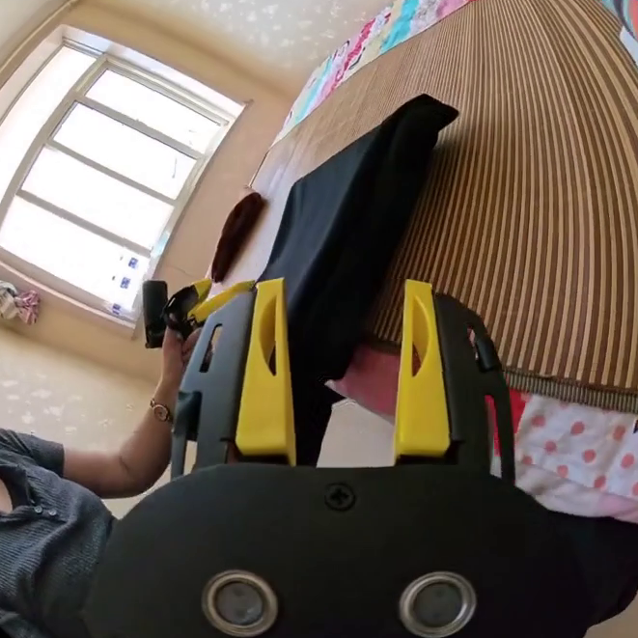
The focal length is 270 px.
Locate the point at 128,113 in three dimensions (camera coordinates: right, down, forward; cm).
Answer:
(-149.1, -147.5, 137.2)

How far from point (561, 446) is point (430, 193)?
0.282 m

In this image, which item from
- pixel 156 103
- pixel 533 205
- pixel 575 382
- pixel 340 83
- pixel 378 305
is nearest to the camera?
pixel 575 382

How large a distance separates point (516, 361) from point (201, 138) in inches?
89.31

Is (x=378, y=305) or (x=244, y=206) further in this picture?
(x=244, y=206)

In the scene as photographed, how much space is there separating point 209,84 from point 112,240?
131.8 centimetres

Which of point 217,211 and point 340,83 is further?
point 217,211

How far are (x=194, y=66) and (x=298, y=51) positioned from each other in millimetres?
828

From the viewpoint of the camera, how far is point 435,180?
0.273 meters

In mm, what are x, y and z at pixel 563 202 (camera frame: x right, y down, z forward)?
(200, -91, 150)

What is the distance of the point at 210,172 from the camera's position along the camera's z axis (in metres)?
1.597

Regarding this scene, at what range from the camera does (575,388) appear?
0.410 ft

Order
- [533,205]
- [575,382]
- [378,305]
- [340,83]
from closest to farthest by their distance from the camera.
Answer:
[575,382] → [533,205] → [378,305] → [340,83]

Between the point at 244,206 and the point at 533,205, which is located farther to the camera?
the point at 244,206

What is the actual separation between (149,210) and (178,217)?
274 mm

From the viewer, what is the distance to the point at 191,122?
1.582m

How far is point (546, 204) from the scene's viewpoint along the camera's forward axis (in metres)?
0.162

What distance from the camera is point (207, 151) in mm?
1650

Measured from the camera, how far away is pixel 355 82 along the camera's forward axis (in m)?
0.622

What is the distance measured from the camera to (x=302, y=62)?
126.8cm

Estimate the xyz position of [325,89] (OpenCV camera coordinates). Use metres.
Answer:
(0.009, -0.974, 0.894)

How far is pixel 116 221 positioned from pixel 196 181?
2.137ft

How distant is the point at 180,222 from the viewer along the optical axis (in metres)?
1.608
